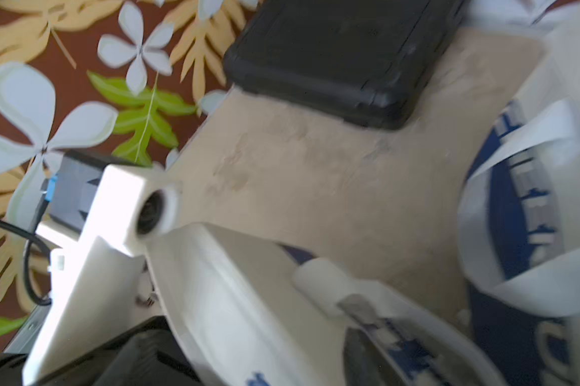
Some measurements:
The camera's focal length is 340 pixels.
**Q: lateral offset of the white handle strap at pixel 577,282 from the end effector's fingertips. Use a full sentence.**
In the left-right direction, the white handle strap at pixel 577,282 is displaced from the claw by 0.166m right.

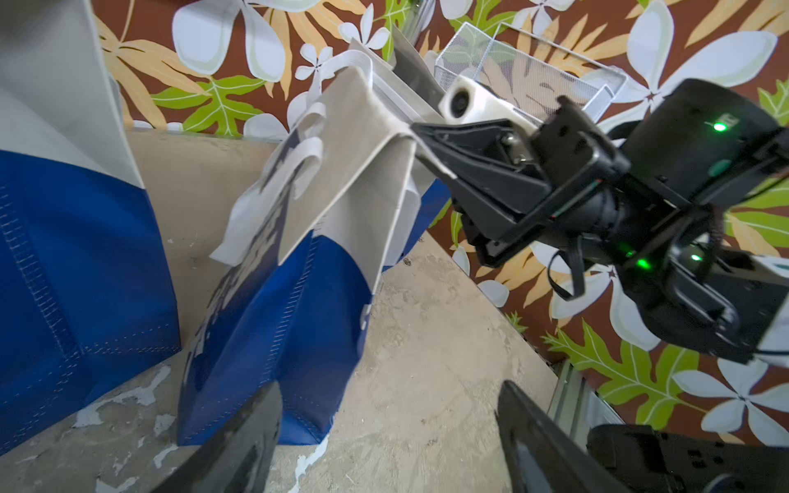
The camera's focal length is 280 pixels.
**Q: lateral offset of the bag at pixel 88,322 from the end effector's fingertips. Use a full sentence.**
In the left-right direction, the bag at pixel 88,322 is displaced from the claw by 0.204m left.

